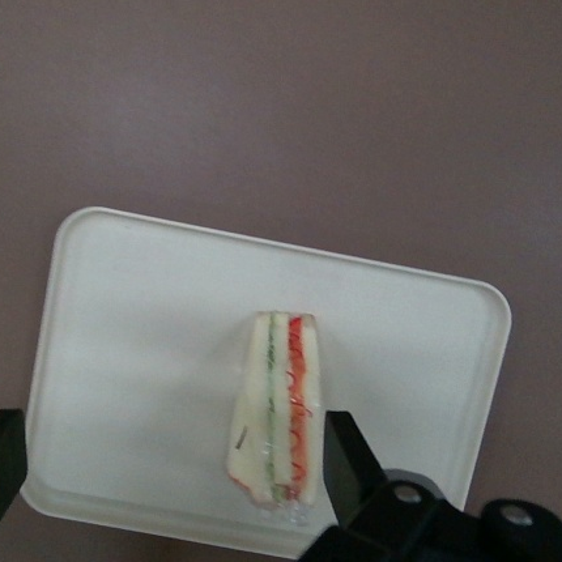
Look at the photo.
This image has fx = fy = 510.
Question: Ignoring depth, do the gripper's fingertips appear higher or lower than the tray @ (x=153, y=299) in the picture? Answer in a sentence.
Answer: In the picture, the gripper's fingertips appear lower than the tray @ (x=153, y=299).

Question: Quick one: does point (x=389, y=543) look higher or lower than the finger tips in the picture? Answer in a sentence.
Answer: Point (x=389, y=543) is lower in the picture.

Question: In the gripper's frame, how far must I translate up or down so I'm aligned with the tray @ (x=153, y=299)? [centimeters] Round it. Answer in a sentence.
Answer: The up/down offset of the tray @ (x=153, y=299) from the tool axis, in gripper coordinates, is 3 cm down.

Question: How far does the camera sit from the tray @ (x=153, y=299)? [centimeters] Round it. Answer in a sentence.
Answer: From where the picture was taken, the tray is about 42 cm away.

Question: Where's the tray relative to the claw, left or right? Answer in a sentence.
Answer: To grasp the tray, the jaws have to slide left.

